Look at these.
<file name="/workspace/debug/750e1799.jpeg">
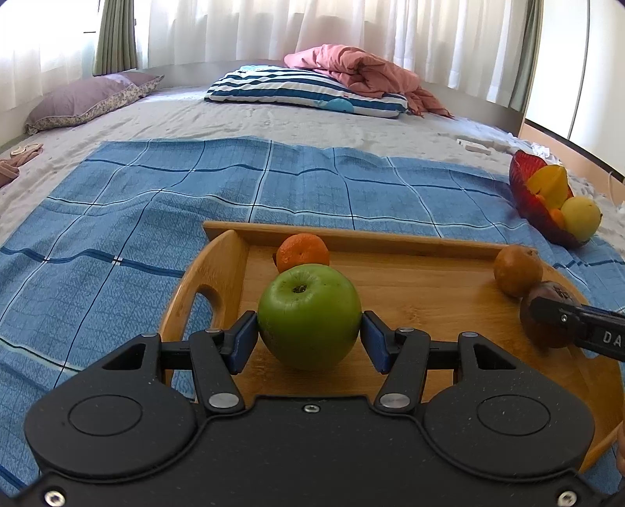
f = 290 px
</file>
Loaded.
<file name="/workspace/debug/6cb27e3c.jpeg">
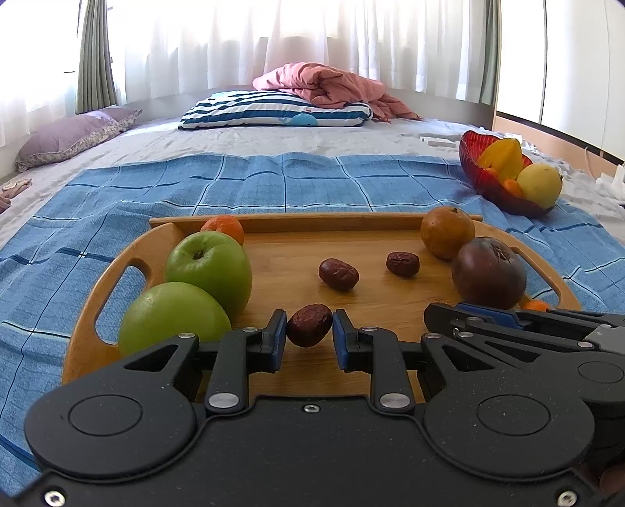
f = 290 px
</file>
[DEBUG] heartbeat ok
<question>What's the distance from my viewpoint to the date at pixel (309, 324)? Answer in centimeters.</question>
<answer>15 cm</answer>
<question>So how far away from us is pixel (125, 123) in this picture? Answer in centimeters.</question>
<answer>113 cm</answer>
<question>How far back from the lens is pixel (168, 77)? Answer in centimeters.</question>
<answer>123 cm</answer>
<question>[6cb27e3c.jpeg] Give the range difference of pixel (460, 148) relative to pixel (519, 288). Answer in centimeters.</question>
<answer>28 cm</answer>
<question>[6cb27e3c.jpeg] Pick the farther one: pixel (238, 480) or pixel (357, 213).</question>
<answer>pixel (357, 213)</answer>
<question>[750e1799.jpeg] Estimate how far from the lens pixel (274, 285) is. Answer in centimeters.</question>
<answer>14 cm</answer>
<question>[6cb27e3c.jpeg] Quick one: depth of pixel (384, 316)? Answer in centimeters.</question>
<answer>20 cm</answer>
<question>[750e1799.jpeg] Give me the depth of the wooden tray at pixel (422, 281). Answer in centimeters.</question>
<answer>24 cm</answer>
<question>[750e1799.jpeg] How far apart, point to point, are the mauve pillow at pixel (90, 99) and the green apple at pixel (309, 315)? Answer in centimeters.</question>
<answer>117 cm</answer>
